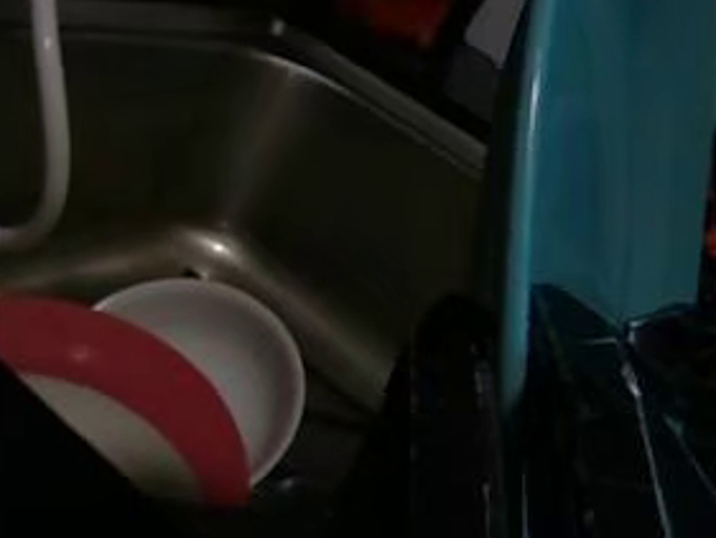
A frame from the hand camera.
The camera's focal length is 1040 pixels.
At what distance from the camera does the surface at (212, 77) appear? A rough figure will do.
75 centimeters.
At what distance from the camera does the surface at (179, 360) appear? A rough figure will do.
63 centimeters.
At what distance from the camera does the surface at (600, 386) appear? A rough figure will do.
8 centimeters.
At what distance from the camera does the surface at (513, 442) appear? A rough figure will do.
9 centimeters.
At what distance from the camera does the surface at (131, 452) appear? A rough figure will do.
57 centimeters.
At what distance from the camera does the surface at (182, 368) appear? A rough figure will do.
63 centimeters.
